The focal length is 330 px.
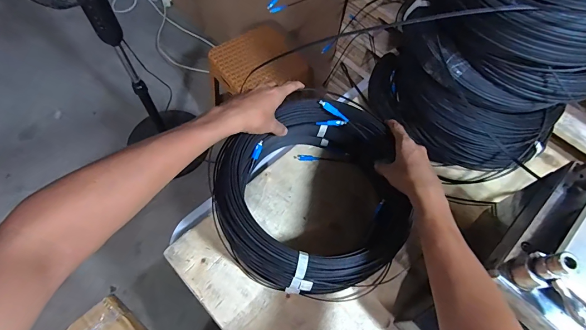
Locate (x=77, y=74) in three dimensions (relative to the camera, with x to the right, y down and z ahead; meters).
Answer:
(-1.228, -0.516, 1.872)

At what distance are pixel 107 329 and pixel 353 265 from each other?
0.496m

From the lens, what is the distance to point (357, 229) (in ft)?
1.945

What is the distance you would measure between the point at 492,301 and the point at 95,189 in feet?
1.255

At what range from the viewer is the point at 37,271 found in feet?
0.884

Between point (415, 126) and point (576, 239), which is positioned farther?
point (415, 126)

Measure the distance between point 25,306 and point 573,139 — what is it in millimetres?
1067

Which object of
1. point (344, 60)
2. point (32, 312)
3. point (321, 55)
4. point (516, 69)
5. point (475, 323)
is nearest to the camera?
point (32, 312)

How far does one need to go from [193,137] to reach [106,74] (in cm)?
177.6

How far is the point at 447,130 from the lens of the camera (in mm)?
610

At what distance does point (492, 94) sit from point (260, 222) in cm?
44.7

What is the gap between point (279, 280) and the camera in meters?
0.490

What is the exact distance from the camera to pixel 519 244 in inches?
14.72

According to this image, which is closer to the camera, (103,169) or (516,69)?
(103,169)

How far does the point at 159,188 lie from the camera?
1.247ft

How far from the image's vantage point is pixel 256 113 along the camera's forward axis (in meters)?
0.455

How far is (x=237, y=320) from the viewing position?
1.720 feet

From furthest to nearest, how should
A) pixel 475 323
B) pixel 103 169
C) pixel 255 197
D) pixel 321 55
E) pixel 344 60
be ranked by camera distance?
pixel 321 55
pixel 344 60
pixel 255 197
pixel 103 169
pixel 475 323

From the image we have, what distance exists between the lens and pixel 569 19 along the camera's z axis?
42.3cm

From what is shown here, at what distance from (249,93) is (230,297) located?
33.1 cm

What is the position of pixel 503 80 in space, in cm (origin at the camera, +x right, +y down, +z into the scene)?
(32.8, -13.2, 51.2)

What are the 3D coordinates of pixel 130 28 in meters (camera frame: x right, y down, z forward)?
(-0.965, -0.810, 1.951)

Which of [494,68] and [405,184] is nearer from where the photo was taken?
[405,184]
